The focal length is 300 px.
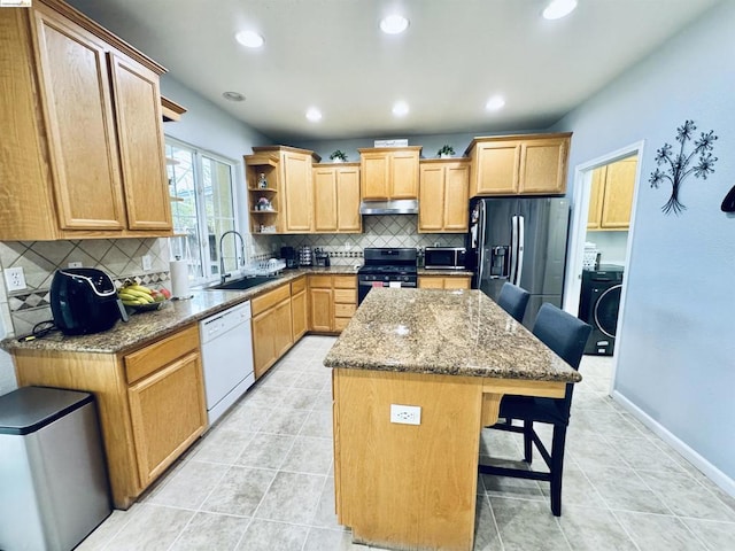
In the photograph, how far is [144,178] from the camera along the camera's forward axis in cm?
183

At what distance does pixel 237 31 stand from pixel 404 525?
9.33 feet

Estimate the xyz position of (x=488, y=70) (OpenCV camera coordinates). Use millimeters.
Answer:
(962, -1627, 2393)

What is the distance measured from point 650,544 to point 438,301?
1492 millimetres

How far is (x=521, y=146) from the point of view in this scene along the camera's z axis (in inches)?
133

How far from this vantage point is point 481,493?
161 centimetres

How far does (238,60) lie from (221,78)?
0.37 metres

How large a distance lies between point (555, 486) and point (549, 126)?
12.7 feet

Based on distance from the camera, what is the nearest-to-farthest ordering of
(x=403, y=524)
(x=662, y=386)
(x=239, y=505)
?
(x=403, y=524) < (x=239, y=505) < (x=662, y=386)

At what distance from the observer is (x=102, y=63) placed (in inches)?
61.4

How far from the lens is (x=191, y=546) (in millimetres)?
1326

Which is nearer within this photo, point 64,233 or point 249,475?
point 64,233

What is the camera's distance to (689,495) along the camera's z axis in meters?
1.58

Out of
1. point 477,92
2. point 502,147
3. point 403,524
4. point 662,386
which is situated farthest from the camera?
point 502,147

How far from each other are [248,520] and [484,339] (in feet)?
4.67

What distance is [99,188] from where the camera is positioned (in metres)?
1.57

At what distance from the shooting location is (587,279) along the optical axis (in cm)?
321

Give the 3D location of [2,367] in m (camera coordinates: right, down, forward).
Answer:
(-1.76, 0.45, 1.45)

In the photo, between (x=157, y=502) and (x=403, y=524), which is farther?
(x=157, y=502)

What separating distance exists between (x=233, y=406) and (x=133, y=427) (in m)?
1.00

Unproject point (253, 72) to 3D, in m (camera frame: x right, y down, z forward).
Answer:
(-0.92, -1.62, 2.42)

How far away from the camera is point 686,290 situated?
1.86m

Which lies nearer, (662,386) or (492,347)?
(492,347)
